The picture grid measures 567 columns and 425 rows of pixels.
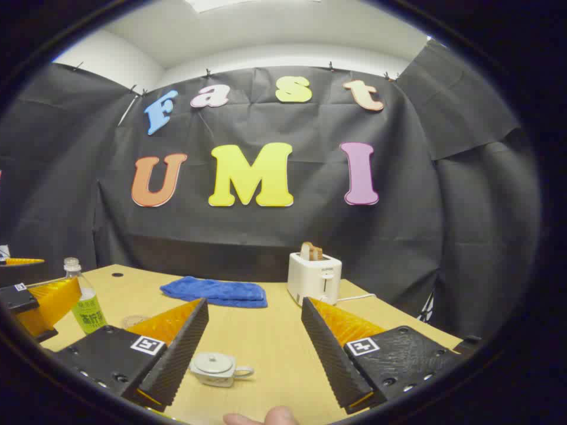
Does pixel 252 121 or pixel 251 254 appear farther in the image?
pixel 252 121

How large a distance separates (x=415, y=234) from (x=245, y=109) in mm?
1052

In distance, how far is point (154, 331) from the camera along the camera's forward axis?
0.223 ft

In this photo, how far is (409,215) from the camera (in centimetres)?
71.9

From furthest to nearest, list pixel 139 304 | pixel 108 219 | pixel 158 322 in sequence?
pixel 108 219 > pixel 139 304 > pixel 158 322

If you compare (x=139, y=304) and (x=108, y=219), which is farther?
(x=108, y=219)

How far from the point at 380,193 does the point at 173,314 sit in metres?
0.817

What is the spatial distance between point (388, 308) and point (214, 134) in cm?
104.8

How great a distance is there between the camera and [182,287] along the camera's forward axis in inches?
20.82

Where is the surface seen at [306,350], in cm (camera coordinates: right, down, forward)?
(6.2, 32.2, 28.9)

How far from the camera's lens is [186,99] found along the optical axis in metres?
0.794

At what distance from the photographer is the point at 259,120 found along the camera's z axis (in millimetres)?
787

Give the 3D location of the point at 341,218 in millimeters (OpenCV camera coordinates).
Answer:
(232, 24, 732)

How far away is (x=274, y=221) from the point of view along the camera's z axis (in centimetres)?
73.9

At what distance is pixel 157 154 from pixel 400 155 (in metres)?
1.191

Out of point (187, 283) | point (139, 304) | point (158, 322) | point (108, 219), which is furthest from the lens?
point (108, 219)

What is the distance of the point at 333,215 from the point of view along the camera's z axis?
2.403ft

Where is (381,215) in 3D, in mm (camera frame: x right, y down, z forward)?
(423, 10, 727)

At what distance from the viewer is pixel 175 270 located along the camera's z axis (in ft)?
2.294

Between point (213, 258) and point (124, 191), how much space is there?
62.3 centimetres

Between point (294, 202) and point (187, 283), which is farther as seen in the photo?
point (294, 202)

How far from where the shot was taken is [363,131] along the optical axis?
0.755 m

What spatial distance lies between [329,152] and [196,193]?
60.3 centimetres
